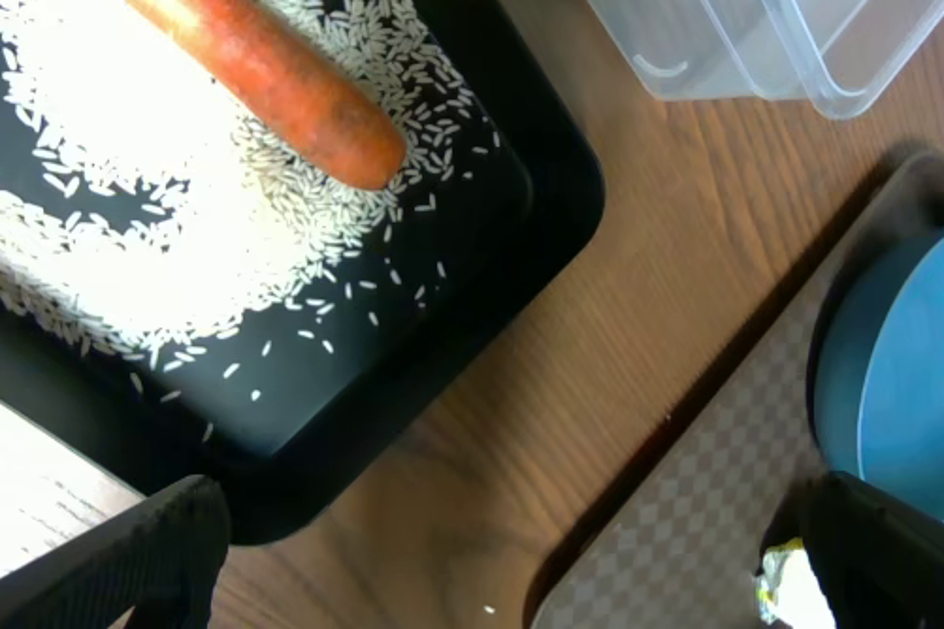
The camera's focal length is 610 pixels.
To reach the carrot at <289, 83>, the hand has to go left.
To reach the pale blue bowl at <933, 336>, the hand has to go right.
To reach the black tray at <296, 441>, the hand has to go left.
Along the gripper's pointing direction, the pale blue bowl at <933, 336> lies ahead of the fingertips by 0.30 m.
Only counting the approach direction, the black tray at <296, 441> is forward of the fingertip plane by 0.11 m.
In the wrist camera image, pointing straight at the carrot at <289, 83> requires the gripper to move up.
